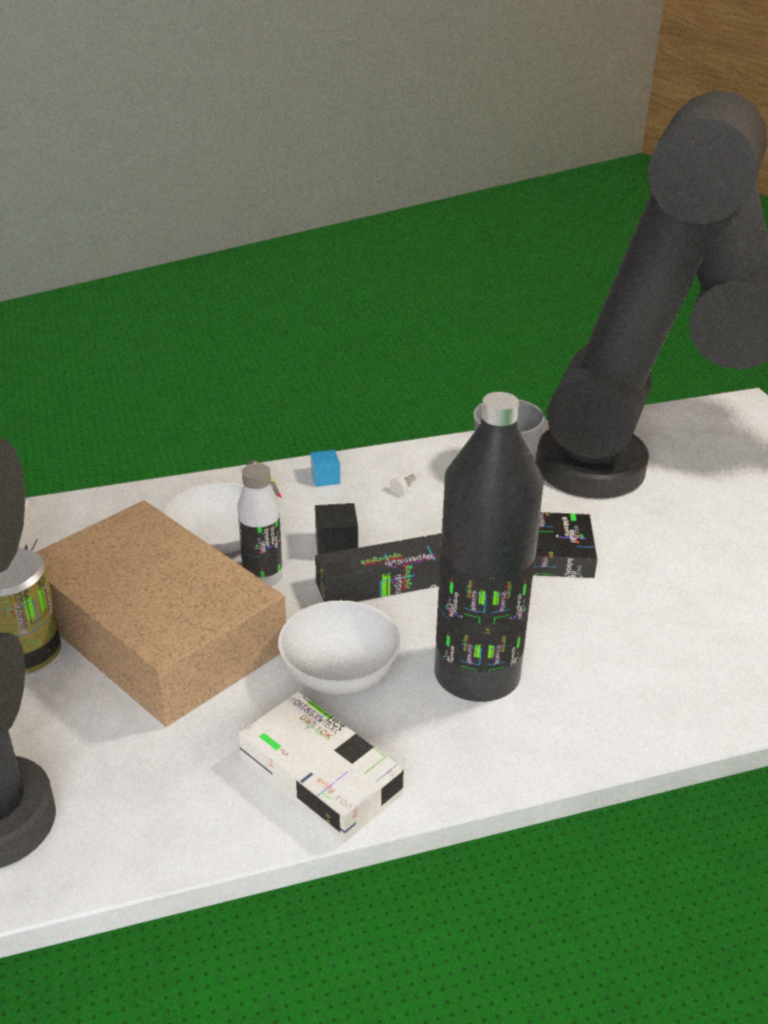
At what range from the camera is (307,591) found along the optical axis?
1189 mm

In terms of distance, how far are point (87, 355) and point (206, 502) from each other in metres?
1.888

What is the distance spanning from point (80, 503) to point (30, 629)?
0.303 meters

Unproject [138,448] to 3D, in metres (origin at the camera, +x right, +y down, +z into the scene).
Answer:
(-0.599, -0.155, 2.633)

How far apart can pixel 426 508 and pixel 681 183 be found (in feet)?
1.542

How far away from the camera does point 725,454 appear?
143.4 centimetres

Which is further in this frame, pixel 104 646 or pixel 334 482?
pixel 334 482

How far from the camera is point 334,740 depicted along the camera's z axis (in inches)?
37.95

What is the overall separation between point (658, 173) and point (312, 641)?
59.8cm

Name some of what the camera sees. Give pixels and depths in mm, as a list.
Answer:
- cube [325, 468]: 1345 mm

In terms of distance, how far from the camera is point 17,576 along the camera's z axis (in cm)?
102.9

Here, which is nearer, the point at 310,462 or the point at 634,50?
the point at 310,462

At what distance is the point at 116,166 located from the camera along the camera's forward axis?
3.325 meters

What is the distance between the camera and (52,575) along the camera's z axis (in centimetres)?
109.1

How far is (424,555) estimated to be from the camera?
1.180 metres

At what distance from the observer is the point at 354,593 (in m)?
1.167

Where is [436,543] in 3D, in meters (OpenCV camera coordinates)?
(0.058, 0.035, 1.198)

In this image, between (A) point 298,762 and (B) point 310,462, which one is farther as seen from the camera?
(B) point 310,462
